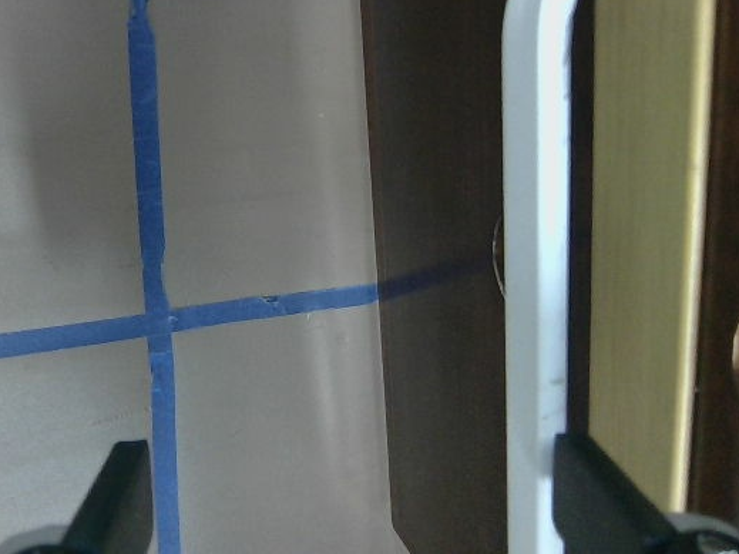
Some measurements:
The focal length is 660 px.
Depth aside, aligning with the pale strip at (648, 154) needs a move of 0.071 m to the right and 0.072 m up.
